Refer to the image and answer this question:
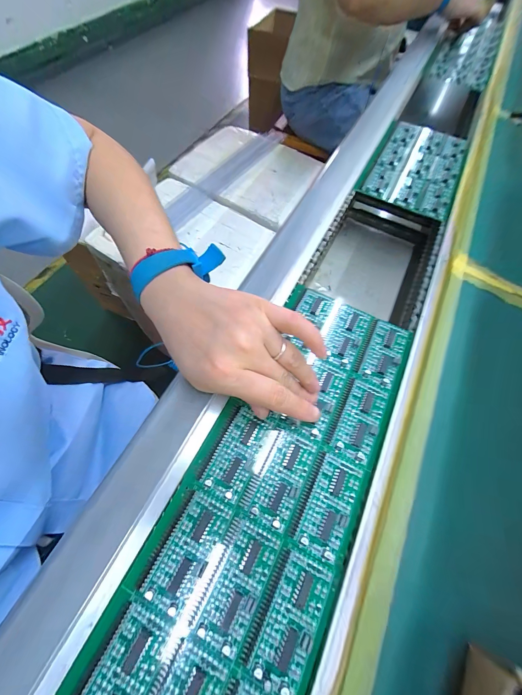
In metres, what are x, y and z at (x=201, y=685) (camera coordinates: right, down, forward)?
(-0.034, 0.192, 0.157)

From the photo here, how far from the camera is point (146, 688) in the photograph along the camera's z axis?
0.16 metres

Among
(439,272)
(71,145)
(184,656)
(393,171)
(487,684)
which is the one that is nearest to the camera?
(487,684)

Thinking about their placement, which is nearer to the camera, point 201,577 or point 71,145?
point 201,577

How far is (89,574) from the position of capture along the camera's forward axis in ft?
0.58

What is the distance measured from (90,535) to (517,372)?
1.291 feet

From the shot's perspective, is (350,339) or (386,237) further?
(386,237)

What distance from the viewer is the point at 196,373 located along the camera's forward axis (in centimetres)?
18.2

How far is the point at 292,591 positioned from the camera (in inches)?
7.04

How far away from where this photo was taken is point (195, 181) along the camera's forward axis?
0.71m

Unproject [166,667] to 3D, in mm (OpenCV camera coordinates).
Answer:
(-55, 185, 160)

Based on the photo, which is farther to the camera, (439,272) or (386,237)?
(386,237)

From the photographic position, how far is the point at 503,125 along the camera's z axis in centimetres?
44.9

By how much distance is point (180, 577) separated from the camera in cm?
17.9

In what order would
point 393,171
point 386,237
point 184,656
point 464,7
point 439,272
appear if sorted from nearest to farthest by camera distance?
point 184,656
point 439,272
point 393,171
point 386,237
point 464,7

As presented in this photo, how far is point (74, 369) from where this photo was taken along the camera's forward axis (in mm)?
341

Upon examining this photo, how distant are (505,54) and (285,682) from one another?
1.08 metres

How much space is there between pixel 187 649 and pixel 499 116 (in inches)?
30.31

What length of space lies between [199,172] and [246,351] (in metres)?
0.72

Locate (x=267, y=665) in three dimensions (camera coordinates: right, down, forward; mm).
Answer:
(4, 187, 163)

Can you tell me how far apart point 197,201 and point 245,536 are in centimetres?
72.7

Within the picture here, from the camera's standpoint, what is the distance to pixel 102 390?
14.56 inches
